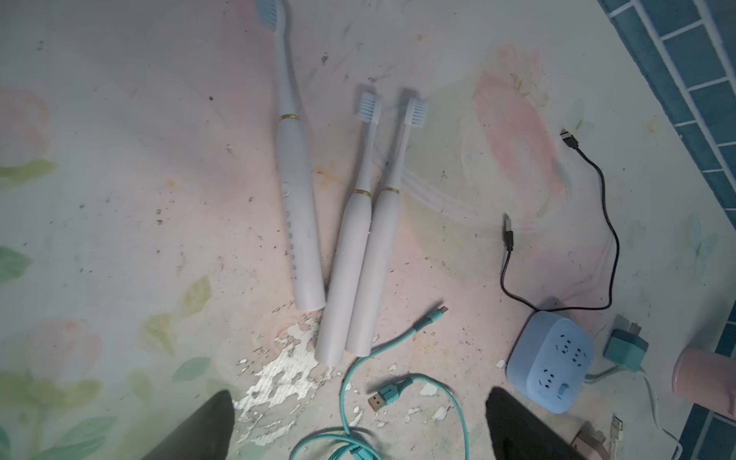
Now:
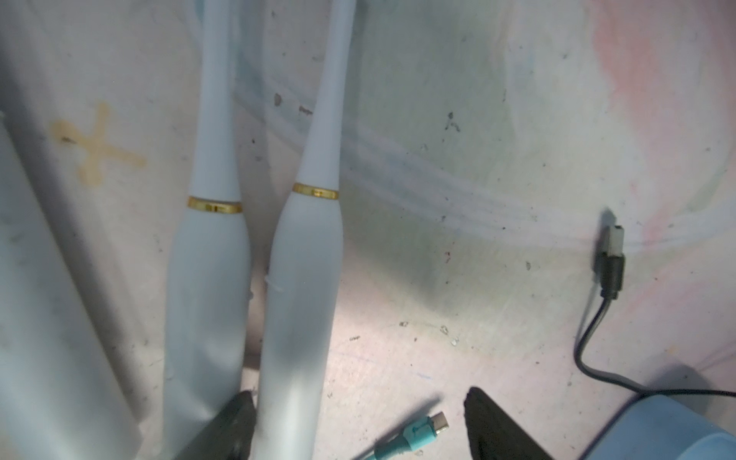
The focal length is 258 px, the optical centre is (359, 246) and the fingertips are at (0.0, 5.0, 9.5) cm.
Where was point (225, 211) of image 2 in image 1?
[365, 194]
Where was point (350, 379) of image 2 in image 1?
[404, 285]
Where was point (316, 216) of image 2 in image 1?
[390, 199]
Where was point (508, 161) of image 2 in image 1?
[464, 190]
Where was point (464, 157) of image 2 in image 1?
[448, 187]
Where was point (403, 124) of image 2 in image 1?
[426, 173]
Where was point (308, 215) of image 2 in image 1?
[388, 198]
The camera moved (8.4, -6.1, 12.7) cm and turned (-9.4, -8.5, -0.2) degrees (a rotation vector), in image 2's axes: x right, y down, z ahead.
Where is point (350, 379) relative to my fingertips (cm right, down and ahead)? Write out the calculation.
Match in image 1: (404, 285)
Lens distortion: small
Without the rotation = (404, 285) rotated by (9.4, 8.5, 0.2) degrees = (444, 243)
Parallax in y = 243 - 379 = -136 px
Pixels from centre = 243 - 246 = -3 px
Depth = (focal length * move down - pixels from centre * move ahead) / parallax = (258 * (-6.1) - (-3) * 12.7) / (-136) = (-1573.8 - (-38.1)) / (-136) = -1535.7 / (-136) = 11.3 cm
Right of the camera: about -0.4 cm
Down from the camera: about 5.4 cm
Offset = (right, down, depth) - fingertips = (-0.4, 5.4, 11.3) - (0.0, 5.0, 9.5) = (-0.4, 0.4, 1.8) cm
Would closing now pinch that exact spot? maybe
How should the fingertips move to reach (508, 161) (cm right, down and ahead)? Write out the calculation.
Match in image 1: (464, 190)
Lens distortion: small, but non-square pixels can throw off triangulation
Estimated depth: about 10.4 cm
Right of the camera: about 6.0 cm
Down from the camera: about -3.2 cm
Offset = (right, down, depth) - fingertips = (6.0, -3.2, 10.4) - (0.0, 5.0, 9.5) = (6.0, -8.2, 0.9) cm
Would closing now pinch that exact spot? no
